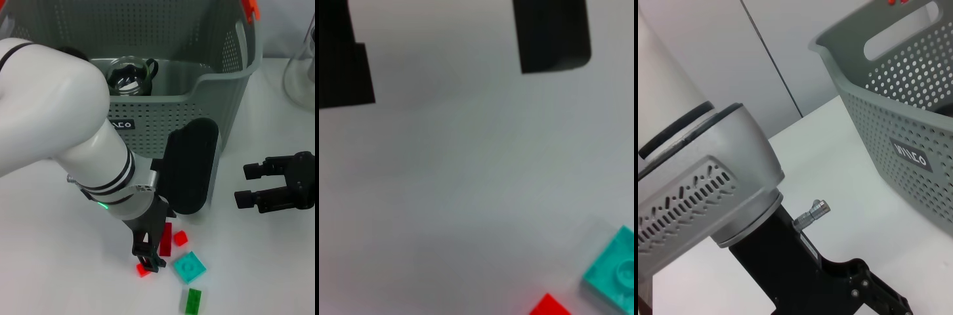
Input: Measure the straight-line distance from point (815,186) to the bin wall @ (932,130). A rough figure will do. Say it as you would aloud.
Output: Three hundred seven millimetres.
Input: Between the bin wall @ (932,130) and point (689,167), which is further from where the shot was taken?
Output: The bin wall @ (932,130).
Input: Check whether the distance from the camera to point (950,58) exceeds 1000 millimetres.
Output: No.
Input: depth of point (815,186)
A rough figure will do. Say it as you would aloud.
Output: Five hundred seventy-five millimetres.
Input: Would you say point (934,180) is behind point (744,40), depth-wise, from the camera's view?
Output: No.
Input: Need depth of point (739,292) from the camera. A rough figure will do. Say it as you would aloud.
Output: Four hundred sixty-five millimetres.
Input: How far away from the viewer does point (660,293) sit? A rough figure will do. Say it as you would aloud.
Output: Five hundred forty-one millimetres.
